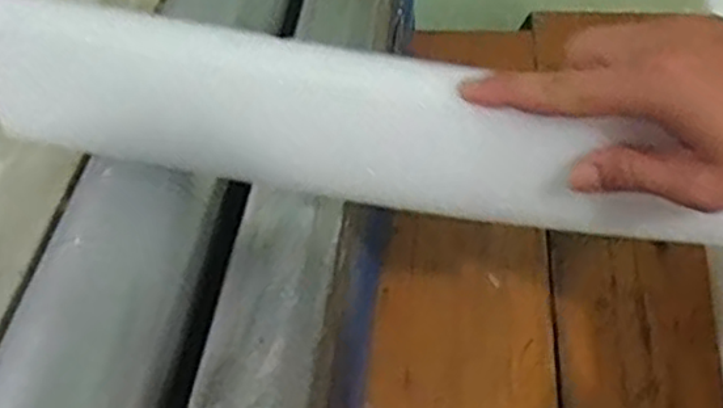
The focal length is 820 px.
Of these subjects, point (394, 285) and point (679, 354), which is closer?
point (679, 354)

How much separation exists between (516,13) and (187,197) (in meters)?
0.69

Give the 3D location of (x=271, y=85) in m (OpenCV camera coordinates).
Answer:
(-0.042, -0.055, 0.387)

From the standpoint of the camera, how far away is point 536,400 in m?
0.65

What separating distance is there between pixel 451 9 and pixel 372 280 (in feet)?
1.39

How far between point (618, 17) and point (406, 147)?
711mm

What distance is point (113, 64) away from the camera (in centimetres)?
38.5

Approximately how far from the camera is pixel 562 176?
1.274 ft

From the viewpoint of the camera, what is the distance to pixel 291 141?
0.40 metres

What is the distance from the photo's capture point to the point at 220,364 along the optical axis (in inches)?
15.67

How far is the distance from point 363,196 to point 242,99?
0.08m

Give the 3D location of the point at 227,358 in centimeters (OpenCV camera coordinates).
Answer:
(-6.5, 7.5, 40.0)

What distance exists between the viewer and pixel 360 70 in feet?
1.25

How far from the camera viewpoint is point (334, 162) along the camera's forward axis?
40.5 centimetres

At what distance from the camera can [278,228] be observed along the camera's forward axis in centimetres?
46.1

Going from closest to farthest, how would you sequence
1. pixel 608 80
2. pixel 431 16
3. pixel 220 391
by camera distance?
1. pixel 608 80
2. pixel 220 391
3. pixel 431 16

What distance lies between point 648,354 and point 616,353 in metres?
0.03

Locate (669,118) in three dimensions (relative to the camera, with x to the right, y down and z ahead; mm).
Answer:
(126, -35, 328)

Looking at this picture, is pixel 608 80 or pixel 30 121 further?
pixel 30 121

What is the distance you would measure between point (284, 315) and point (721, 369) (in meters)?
0.40

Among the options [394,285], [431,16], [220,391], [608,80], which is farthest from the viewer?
[431,16]

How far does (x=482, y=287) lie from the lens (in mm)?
730
